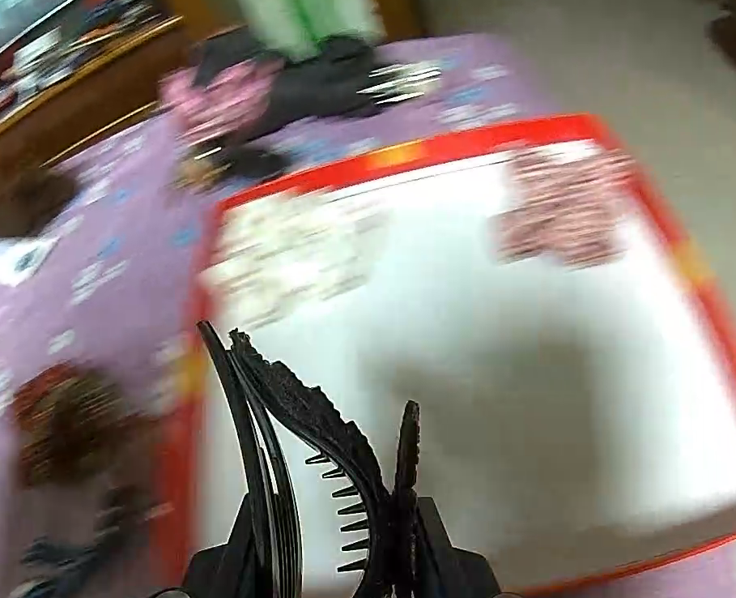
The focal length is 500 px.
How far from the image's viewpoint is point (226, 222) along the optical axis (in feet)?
1.059

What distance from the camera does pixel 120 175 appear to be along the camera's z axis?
49.2 cm

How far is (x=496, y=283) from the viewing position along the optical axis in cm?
26.0

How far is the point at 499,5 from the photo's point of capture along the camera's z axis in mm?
2427

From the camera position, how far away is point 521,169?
267mm

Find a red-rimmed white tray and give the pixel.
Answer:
(546,389)

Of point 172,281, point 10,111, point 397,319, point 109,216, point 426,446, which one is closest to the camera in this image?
point 426,446

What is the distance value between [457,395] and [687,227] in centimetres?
134.2

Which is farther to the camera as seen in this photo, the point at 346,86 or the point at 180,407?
the point at 346,86

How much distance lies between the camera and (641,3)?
7.296 feet

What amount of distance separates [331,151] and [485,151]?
0.445ft

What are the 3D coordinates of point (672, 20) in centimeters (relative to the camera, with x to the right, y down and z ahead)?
(166.1, -159.7, 204.1)

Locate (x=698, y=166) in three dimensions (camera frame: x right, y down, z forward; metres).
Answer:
(1.086, -0.481, 1.346)

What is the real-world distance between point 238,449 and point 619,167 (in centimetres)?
26.0

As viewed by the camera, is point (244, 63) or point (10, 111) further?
point (10, 111)

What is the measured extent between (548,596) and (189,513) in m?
0.173

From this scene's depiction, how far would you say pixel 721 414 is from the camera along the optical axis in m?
0.182

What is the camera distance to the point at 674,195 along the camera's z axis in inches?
50.87
